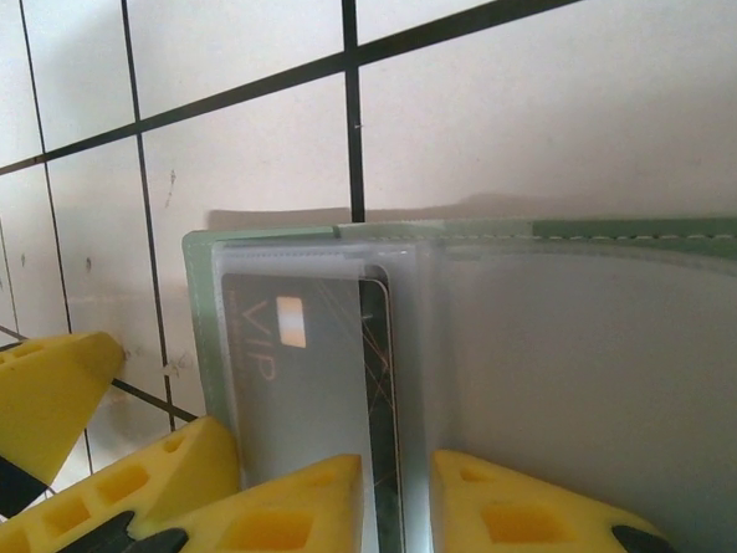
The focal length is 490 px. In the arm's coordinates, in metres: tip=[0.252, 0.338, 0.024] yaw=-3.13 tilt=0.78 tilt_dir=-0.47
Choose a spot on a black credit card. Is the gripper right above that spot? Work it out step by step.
Black credit card: at (298, 367)
Spot straight below the gripper: (424, 461)
Error right in the picture ≈ -0.034 m
Error up in the picture ≈ 0.014 m
Picture right, in the arm's axes = (cos(yaw), sin(yaw)) = (cos(-3.13), sin(-3.13)) = (-1.000, -0.012)
Picture up, in the arm's axes = (-sin(yaw), cos(yaw)) = (0.012, -1.000)
Move = error right × picture right + error up × picture up = -0.034 × (-1.000, -0.012) + 0.014 × (0.012, -1.000) = (0.034, -0.014) m
New position = tip + move = (0.252, 0.338) + (0.034, -0.014) = (0.286, 0.324) m
Length of the move = √(0.034² + (-0.014)²) = 0.037 m
Lined up (within 0.02 m)? 0.037 ≥ 0.02, so no
